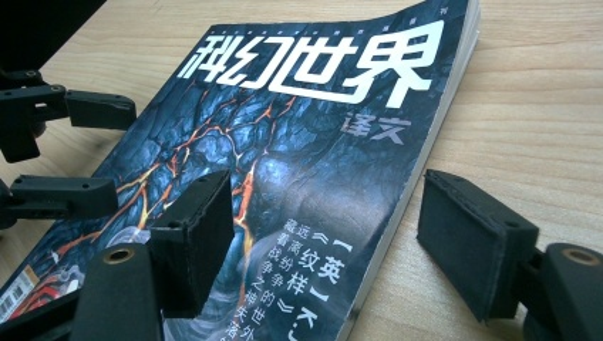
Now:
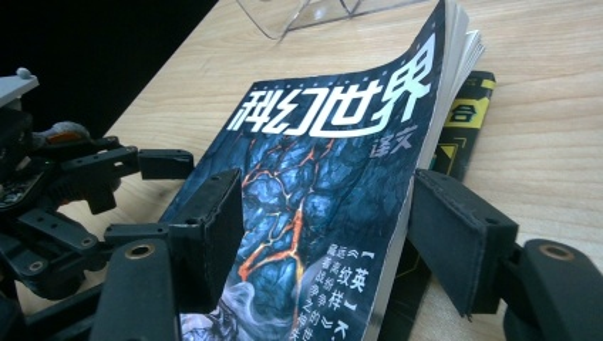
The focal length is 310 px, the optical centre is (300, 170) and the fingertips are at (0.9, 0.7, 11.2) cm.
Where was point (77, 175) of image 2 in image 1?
out of view
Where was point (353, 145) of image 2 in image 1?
[318, 109]
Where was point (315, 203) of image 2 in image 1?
[269, 167]
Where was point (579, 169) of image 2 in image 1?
[548, 145]
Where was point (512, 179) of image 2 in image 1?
[480, 152]
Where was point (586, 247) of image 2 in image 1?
[545, 227]
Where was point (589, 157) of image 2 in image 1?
[559, 132]
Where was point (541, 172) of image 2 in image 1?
[509, 146]
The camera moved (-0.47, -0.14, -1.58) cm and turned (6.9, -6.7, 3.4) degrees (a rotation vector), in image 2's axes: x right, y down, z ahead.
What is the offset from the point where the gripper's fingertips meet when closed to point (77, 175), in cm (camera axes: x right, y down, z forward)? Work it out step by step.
Same point in image 1: out of view, so can't triangulate
Depth ≈ 20.2 cm
Right of the camera ≈ -14.7 cm
Down from the camera ≈ 0.3 cm
Offset = (right, down, depth) - fingertips = (-14.7, 0.3, 20.2) - (0.9, 0.7, 11.2) = (-15.6, -0.4, 9.0) cm
Between the fingers? no
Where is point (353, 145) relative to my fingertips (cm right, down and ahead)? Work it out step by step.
Same point in image 1: (318, 109)
Lens distortion: small
Corrected for the turn = (318, 109) rotated by (-6.9, 6.7, -3.4) degrees = (352, 145)
Disparity in x = 352 - 353 = -1 px, too small to triangulate
Depth ≈ 15.7 cm
Right of the camera = (x - centre x) * depth / focal length = (353 - 300) * 15.7 / 310 = 2.7 cm
Down from the camera = (y - centre y) * depth / focal length = (145 - 170) * 15.7 / 310 = -1.3 cm
Offset = (right, down, depth) - fingertips = (2.7, -1.3, 15.7) - (0.9, 0.7, 11.2) = (1.8, -2.0, 4.5) cm
Between the fingers? no
